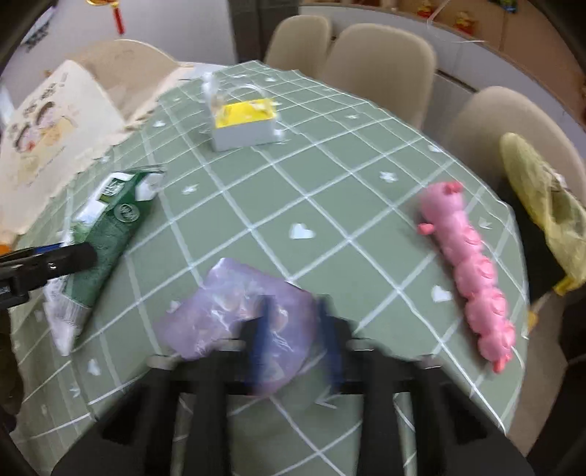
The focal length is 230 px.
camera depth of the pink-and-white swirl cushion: not in view
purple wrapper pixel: (238, 311)
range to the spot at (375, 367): 0.07 m
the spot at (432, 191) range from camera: 0.14 m
